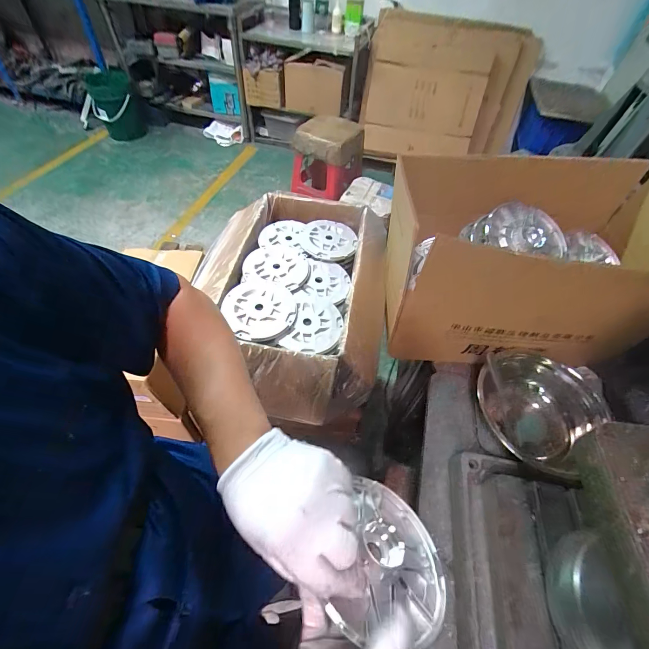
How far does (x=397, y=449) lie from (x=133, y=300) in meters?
0.840

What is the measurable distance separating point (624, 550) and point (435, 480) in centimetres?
31.9

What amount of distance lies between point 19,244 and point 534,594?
63.8 cm

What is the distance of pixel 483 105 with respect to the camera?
191.1cm

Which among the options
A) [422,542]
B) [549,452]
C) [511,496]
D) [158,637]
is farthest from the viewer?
[549,452]

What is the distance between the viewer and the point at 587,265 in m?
0.457

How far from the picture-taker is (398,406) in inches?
39.64

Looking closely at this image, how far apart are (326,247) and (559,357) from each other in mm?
536

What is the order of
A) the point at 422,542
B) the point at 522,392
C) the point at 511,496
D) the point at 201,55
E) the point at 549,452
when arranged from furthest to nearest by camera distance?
1. the point at 201,55
2. the point at 522,392
3. the point at 549,452
4. the point at 511,496
5. the point at 422,542

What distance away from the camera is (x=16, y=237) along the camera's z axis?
221 millimetres

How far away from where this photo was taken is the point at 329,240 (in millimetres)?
775

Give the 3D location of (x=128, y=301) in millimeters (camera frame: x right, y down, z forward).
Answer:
(-177, -20, 299)

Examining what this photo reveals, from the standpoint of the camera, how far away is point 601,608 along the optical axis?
1.234ft

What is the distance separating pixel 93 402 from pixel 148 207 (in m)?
2.252

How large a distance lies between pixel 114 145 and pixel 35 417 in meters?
2.747

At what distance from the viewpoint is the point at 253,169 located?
226.8cm

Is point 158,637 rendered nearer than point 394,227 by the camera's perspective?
Yes

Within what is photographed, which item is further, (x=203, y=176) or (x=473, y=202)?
(x=203, y=176)

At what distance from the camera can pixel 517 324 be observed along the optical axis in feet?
1.924

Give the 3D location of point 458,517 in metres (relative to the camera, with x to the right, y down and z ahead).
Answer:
(0.205, 0.295, 0.508)

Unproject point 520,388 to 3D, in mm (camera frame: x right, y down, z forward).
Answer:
(389, 126, 659)

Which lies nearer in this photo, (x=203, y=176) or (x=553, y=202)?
(x=553, y=202)

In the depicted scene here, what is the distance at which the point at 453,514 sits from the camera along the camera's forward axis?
1.688 feet
